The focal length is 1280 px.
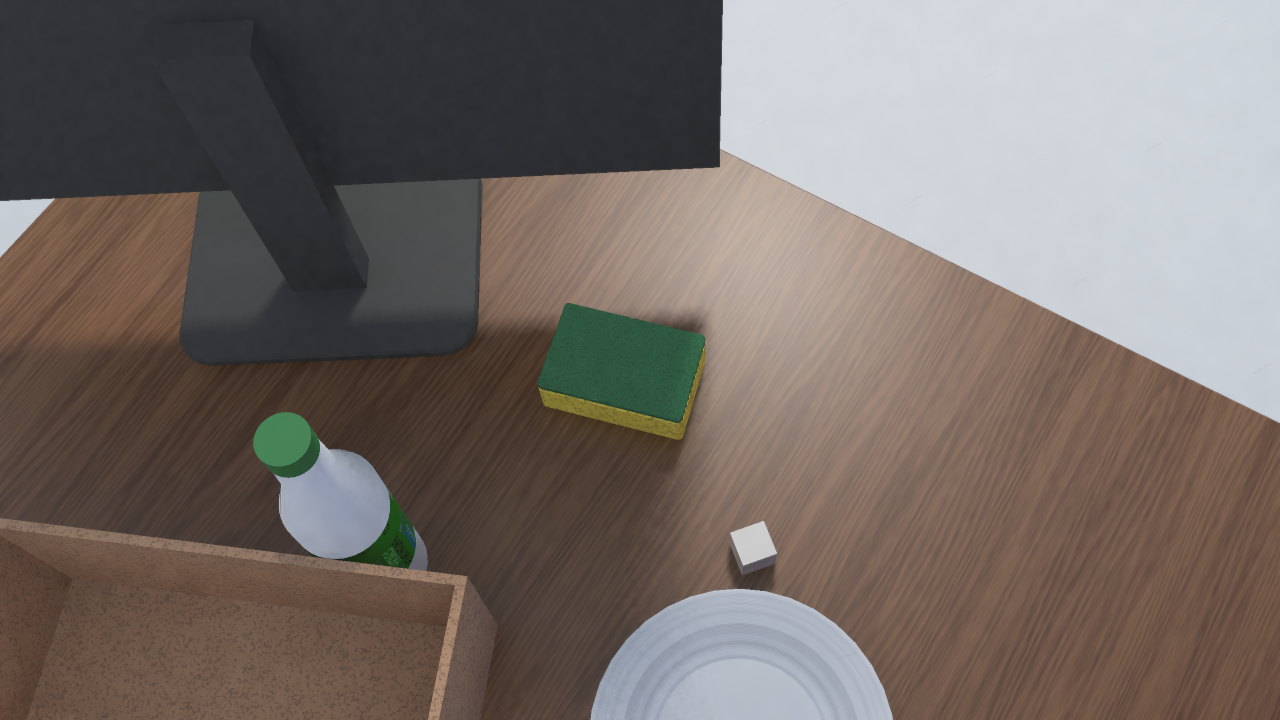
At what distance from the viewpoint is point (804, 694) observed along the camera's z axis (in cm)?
81.5

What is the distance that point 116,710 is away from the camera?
2.728ft

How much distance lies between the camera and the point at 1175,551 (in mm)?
847

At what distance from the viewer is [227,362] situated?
3.054 ft

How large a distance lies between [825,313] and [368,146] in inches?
13.55

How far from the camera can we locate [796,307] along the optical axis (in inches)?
36.86

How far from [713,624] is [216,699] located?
32.6cm

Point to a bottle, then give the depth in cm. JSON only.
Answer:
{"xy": [335, 499], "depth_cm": 70.8}

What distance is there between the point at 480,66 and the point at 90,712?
1.596 feet

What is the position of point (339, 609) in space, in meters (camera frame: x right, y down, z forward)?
(-0.198, 0.164, 0.842)

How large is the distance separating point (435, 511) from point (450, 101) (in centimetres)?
28.1

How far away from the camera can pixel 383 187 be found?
0.985 metres

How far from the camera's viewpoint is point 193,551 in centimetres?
75.2

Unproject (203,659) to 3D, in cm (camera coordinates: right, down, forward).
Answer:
(-28.7, 19.7, 84.3)

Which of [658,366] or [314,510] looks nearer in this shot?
[314,510]

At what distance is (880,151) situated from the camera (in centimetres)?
175.3

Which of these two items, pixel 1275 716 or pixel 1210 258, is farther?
pixel 1210 258

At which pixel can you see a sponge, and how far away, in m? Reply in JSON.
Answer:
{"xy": [622, 370], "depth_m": 0.879}

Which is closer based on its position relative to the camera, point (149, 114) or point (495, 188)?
point (149, 114)
